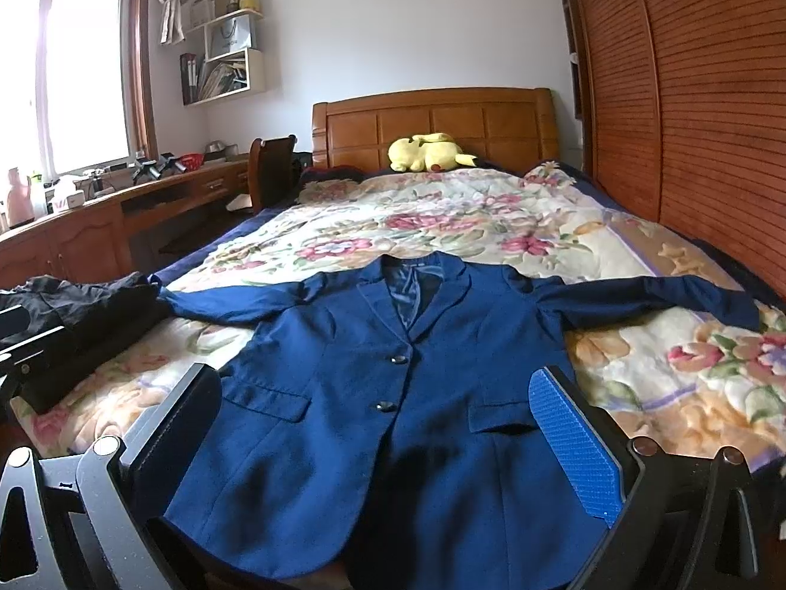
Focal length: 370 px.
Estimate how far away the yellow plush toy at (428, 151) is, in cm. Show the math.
Actual size ≈ 36.4 cm
Opposite edges: (388, 154), (460, 150)
Size in pixels = √((460 − 388)² + (154 − 150)²) = 72 px
Distance = focal length × actual size ÷ size in pixels = 370 × 36.4 ÷ 72 = 187.1 cm
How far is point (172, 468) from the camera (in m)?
0.073
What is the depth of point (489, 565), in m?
0.177
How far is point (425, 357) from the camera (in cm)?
46.7
